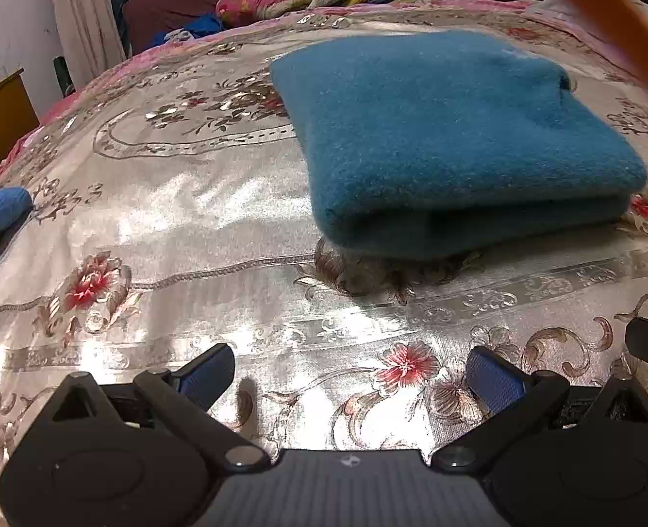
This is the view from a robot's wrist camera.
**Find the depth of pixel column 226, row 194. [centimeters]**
Estimated at 26.0 centimeters.

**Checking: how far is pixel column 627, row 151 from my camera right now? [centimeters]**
Roughly 15.4 centimeters from the viewpoint.

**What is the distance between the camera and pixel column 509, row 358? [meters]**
About 0.145 meters.

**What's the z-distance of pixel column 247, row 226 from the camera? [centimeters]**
The depth is 23.5 centimeters.

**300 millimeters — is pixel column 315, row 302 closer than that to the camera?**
Yes

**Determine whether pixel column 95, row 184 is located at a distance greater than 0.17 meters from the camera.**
Yes

